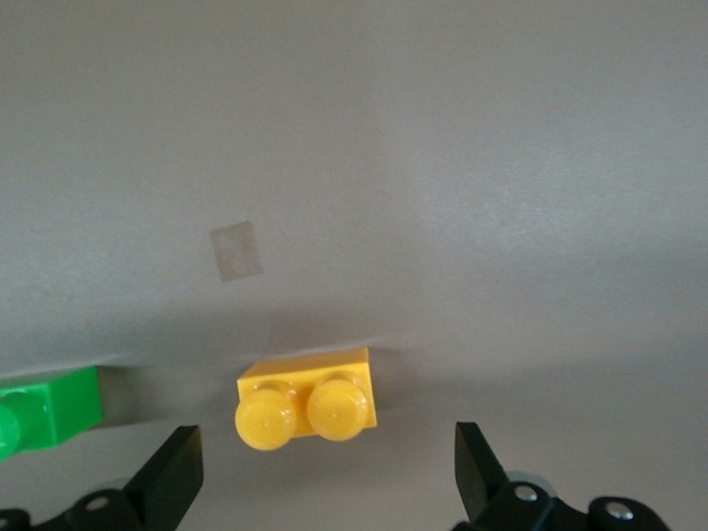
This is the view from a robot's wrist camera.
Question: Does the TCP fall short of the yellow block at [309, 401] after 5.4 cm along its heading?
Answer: no

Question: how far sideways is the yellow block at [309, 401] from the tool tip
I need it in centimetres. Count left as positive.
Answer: 1.1

